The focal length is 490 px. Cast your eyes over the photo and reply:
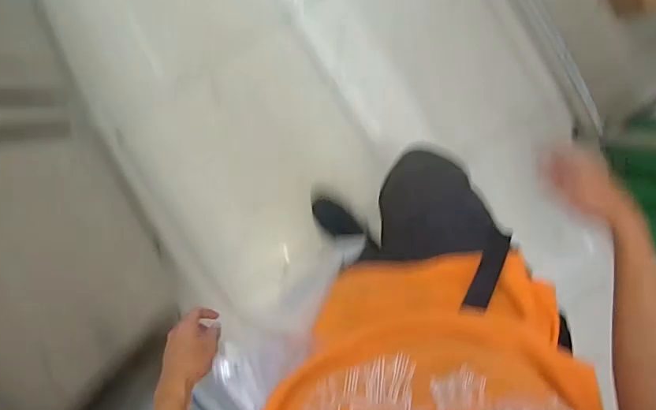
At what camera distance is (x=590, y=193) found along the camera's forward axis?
0.489 meters

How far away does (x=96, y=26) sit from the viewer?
4.380 ft

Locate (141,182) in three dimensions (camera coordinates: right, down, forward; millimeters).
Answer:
(-550, -69, 1353)

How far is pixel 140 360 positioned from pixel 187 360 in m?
0.471

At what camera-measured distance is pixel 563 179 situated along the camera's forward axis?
535 mm

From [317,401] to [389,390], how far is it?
0.061 meters

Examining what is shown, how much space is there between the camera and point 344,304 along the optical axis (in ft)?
1.522

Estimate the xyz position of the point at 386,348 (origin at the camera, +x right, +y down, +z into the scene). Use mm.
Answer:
(45, 113, 368)

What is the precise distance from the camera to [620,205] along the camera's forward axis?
447 mm

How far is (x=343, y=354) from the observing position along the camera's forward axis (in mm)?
379

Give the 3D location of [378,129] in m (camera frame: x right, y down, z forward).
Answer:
(0.134, -0.201, 1.270)

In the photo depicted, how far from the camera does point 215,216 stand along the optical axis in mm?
1344

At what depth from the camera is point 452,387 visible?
29.0 cm

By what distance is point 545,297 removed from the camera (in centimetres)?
43.9
